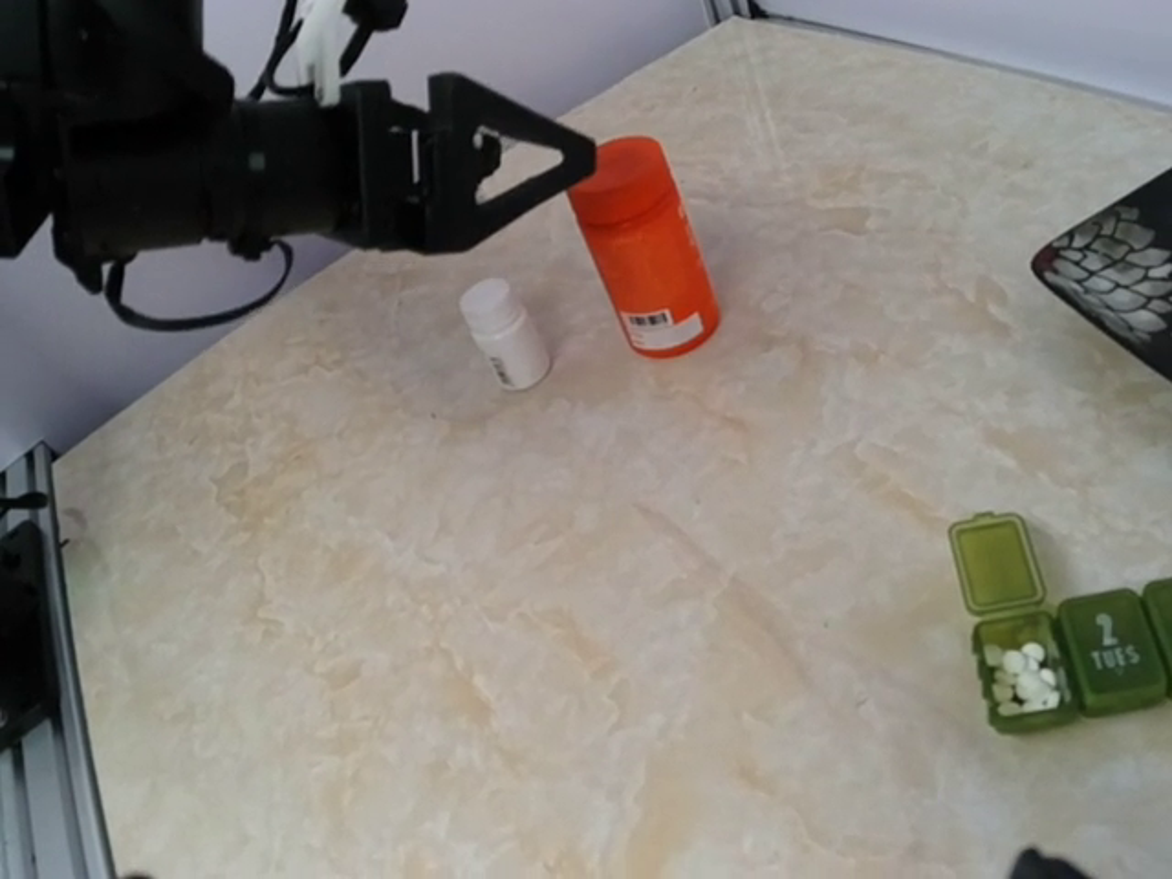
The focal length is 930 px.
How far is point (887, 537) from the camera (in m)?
0.366
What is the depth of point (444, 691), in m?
0.392
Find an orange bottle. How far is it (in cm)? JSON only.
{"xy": [629, 209], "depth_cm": 43.1}
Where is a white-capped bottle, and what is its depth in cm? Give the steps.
Position in the image: (502, 328)
Edge pixels: (476, 284), (534, 384)
Span in pixels = √((534 - 476)² + (384 - 284)²) = 116 px
Actual span ≈ 6.4 cm
Depth = focal length × actual span / span in pixels = 930 × 6.4 / 116 = 51.3 cm
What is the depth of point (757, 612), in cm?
36.4
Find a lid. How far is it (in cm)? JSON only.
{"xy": [998, 572], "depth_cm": 31.4}
